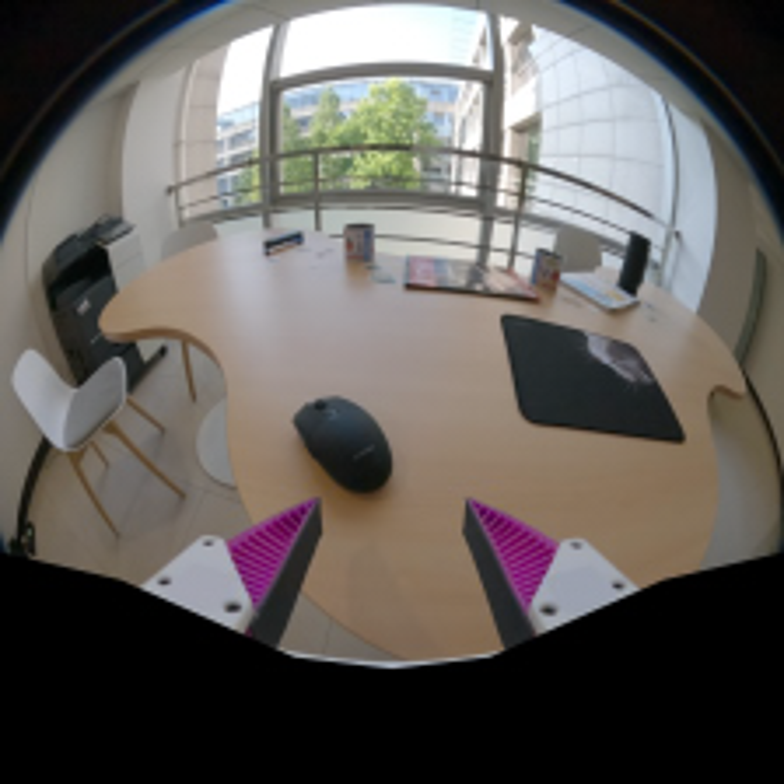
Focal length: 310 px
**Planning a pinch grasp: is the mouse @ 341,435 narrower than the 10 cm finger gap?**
yes

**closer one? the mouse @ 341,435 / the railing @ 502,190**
mouse

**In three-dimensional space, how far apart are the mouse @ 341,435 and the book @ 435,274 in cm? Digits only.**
47.0

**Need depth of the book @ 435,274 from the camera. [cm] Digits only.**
59.9

